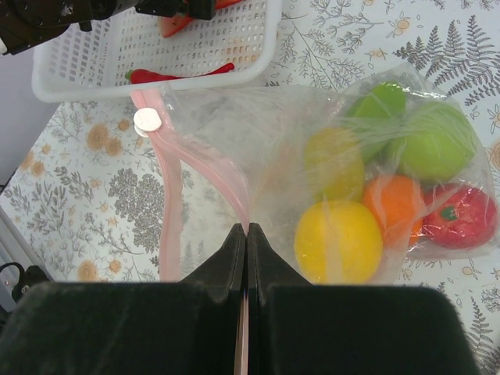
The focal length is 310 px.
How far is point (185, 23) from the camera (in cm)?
45.8
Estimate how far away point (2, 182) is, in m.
0.60
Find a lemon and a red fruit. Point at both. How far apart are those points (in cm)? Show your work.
Lemon: at (337, 234), depth ≈ 26.7 cm
Red fruit: at (464, 223), depth ≈ 28.0 cm
Gap in the image plane ≈ 12.1 cm
Depth gap = 28.0 - 26.7 = 1.3 cm
Straight-line distance = sqrt(gap in the image plane^2 + depth gap^2) = sqrt(12.1^2 + 1.3^2) = 12.2 cm
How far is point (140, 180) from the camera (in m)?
0.47
